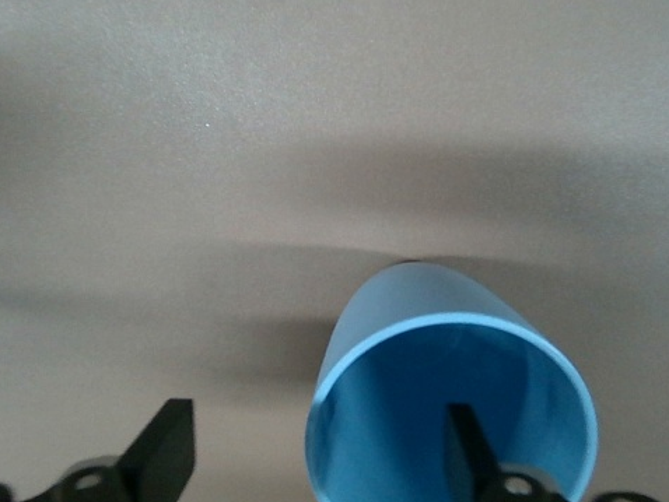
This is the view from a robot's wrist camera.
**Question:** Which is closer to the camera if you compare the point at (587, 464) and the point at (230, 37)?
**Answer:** In this photo, of the point at (587, 464) and the point at (230, 37), the one closer to the camera is the point at (587, 464).

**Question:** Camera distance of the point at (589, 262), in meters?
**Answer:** The point at (589, 262) is at a depth of 0.241 m.

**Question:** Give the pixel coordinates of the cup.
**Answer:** (384, 358)

